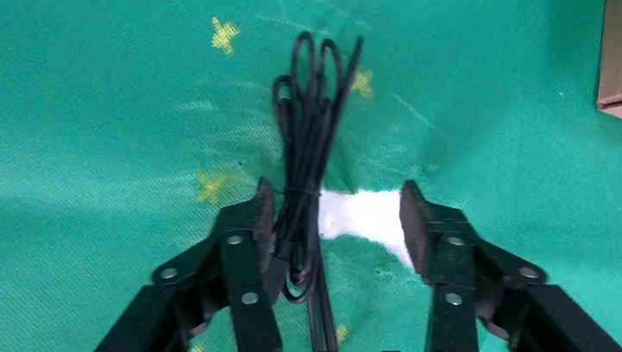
depth of pixel (149,206):
16 centimeters
point-to-point distance pixel (109,318)–pixel (149,206):
5 centimeters
distance camera to pixel (184,194):
16 centimeters
lens-to-pixel (75,300) distance:
15 centimeters
true distance pixel (53,9) to pixel (75,300):
12 centimeters
